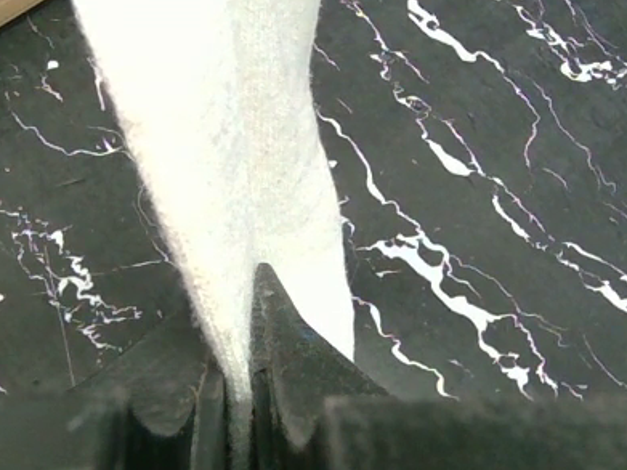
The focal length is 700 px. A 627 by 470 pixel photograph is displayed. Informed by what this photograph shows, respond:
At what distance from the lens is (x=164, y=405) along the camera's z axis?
7.3cm

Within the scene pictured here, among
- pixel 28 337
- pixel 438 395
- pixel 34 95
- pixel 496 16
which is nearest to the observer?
pixel 28 337

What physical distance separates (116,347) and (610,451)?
28.3 centimetres

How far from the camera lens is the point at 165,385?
0.080 meters

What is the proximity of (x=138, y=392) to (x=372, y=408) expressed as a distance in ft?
0.162

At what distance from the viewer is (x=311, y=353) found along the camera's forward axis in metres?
0.094

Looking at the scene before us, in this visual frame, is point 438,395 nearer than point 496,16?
Yes

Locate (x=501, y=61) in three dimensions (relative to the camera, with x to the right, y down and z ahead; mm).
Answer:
(104, -97, 392)

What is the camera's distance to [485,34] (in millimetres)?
398

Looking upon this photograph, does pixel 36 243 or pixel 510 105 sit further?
pixel 510 105

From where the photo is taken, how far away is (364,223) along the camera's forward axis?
339mm

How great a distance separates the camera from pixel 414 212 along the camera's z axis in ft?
1.135

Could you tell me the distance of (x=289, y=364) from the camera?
88mm

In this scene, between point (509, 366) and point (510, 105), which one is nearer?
point (509, 366)

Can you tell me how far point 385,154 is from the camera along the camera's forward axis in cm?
35.6

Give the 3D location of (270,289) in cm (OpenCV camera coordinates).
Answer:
(-0.8, 0.9, 11.9)

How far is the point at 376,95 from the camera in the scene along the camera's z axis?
0.370m

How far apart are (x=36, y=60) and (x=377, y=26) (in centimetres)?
18.7

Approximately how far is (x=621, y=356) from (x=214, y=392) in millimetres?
298

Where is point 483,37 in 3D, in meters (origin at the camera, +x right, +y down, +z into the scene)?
(0.096, -0.112, 0.397)

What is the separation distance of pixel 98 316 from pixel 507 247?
196 millimetres

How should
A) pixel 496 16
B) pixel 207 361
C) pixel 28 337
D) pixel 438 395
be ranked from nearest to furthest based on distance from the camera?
pixel 207 361
pixel 28 337
pixel 438 395
pixel 496 16
